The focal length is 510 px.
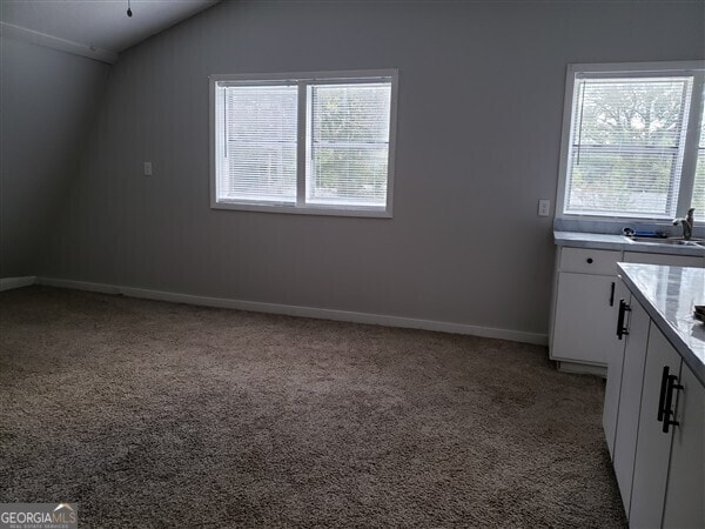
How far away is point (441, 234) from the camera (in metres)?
4.03

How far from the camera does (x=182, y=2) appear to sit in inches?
160

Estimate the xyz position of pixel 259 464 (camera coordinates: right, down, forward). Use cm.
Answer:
(-41, 87, 222)

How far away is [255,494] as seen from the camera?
202cm

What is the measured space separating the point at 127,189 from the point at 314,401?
3149 millimetres

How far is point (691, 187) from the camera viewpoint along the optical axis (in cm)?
344

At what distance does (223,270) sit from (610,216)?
10.5 feet

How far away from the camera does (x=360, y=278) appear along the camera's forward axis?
428cm

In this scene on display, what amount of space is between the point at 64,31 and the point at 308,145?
1.97 metres

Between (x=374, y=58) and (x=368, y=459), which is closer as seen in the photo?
(x=368, y=459)

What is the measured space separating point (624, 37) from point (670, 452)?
3.05 metres

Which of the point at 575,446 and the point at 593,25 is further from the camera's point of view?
the point at 593,25

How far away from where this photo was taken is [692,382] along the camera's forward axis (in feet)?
3.98

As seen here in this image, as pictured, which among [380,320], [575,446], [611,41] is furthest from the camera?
[380,320]

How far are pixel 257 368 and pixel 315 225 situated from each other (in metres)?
1.47

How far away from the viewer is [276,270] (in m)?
4.51

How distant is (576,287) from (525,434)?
1.17 metres

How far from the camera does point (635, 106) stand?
3.49 meters

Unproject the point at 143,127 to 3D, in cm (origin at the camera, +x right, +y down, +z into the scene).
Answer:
(-192, -126, 470)

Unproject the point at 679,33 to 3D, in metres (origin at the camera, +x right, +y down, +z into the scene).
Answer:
(2.13, -1.50, 3.32)

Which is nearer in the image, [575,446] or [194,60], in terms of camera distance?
[575,446]

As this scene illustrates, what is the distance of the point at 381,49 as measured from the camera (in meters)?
3.95

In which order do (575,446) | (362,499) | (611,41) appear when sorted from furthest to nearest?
(611,41), (575,446), (362,499)
